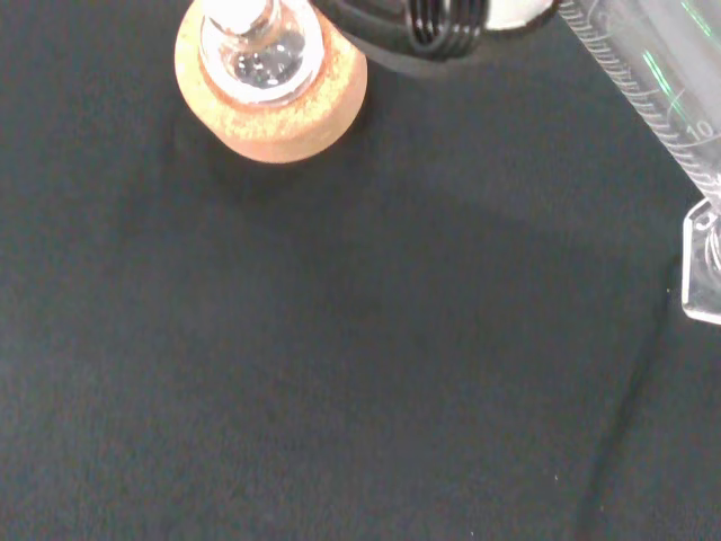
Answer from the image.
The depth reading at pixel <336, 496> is 28.7 centimetres.
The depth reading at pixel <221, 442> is 29.7 centimetres.
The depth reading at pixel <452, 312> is 29.3 centimetres.
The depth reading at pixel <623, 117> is 29.7 centimetres.
